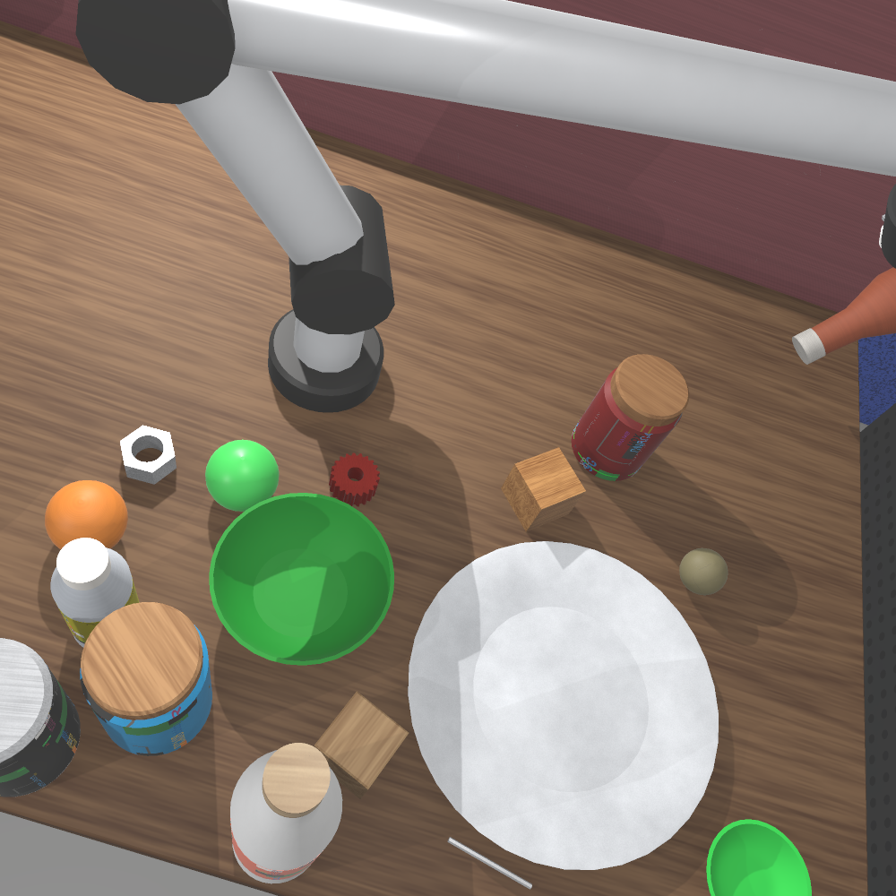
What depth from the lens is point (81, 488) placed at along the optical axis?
2.017 feet

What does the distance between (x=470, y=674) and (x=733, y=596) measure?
252 millimetres

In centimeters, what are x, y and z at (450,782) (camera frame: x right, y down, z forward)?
(0.2, 23.7, 60.4)

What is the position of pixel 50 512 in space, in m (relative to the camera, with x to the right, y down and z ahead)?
(-0.284, 0.046, 0.610)

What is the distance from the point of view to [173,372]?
0.741 metres

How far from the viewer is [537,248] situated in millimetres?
908

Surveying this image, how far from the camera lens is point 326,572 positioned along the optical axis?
26.56 inches

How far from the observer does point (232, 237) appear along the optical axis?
0.829 m

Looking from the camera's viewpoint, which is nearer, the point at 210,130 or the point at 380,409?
the point at 210,130

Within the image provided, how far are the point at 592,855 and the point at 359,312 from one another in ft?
1.399

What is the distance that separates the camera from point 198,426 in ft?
2.361

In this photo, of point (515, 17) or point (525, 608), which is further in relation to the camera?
point (525, 608)

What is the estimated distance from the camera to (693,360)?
2.869 feet

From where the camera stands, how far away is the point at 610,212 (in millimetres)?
920

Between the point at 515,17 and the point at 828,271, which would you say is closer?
the point at 515,17

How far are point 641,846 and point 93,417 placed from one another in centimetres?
53.9

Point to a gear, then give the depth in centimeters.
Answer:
(357, 472), 71.6 centimeters

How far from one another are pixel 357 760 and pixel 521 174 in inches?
24.36
